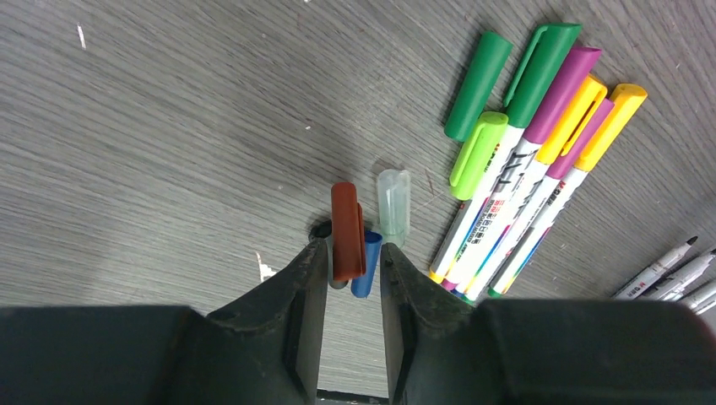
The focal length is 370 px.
Prompt: how far left-right is the dark green cap @ (555, 35) relative to the hand
A rough figure will do.
Response: right: 8cm

Prompt: Give me the fingertip distance to the yellow cap @ (590, 94). A rough figure will do.
Response: 12cm

